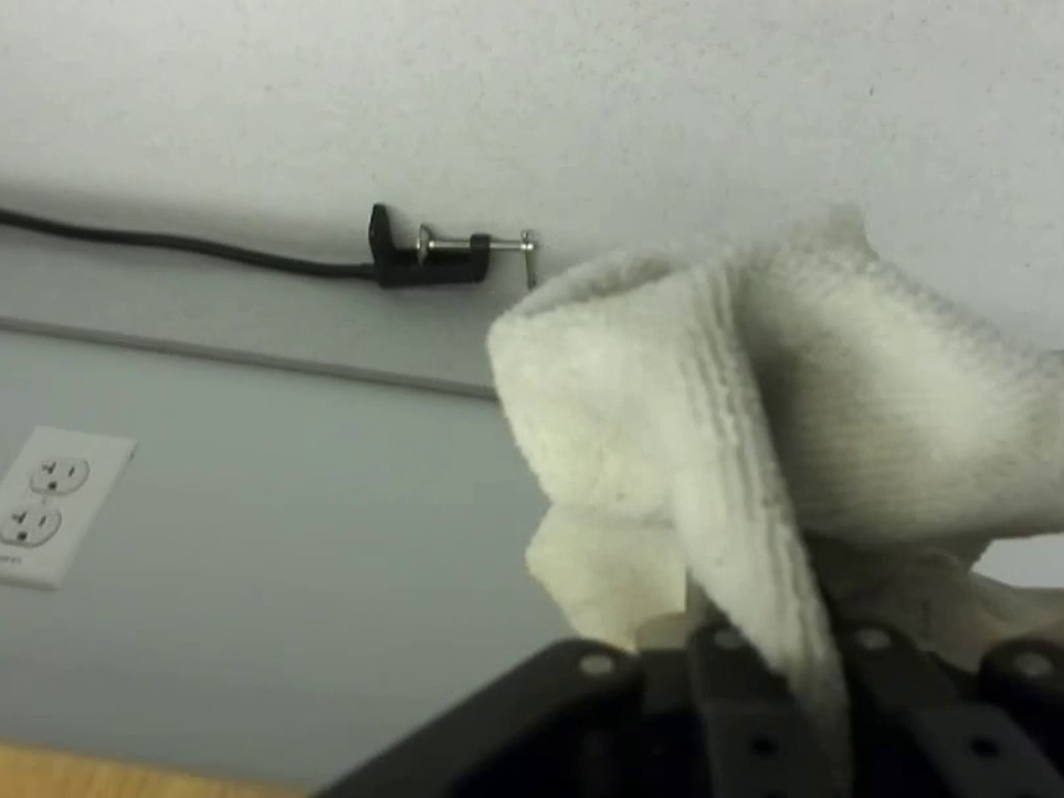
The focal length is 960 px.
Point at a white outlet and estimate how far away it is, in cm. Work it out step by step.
Position in the image: (28, 533)
Edges: (2, 581), (84, 433)
Span in pixels = sqrt((84 - 2)**2 + (581 - 433)**2) = 169 px
Real span ~ 11.4 cm
Distance from the camera = focal length * real span / span in pixels = 960 * 11.4 / 169 = 64.8 cm
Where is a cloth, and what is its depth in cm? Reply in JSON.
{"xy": [795, 430], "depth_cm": 14.4}
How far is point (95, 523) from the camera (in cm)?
61.3
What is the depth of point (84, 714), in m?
0.536
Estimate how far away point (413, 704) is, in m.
0.554
